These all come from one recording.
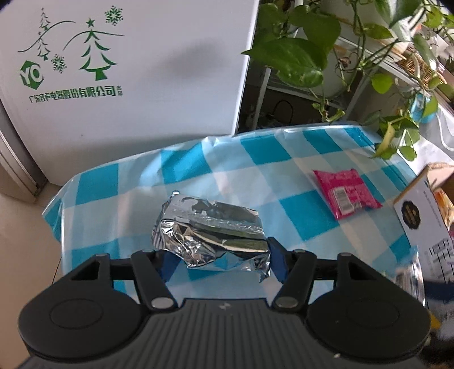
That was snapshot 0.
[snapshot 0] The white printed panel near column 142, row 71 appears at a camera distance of 209 mm.
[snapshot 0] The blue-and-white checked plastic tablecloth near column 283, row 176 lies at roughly 249 mm from the camera.
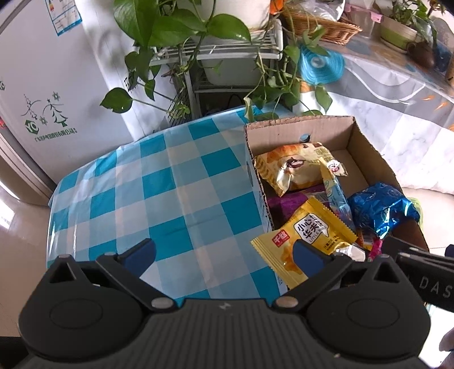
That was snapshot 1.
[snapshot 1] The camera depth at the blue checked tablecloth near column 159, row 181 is 347 mm.
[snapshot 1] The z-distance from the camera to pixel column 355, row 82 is 351 mm.
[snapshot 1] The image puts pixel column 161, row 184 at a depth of 342 mm.
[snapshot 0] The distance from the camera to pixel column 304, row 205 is 223 mm.
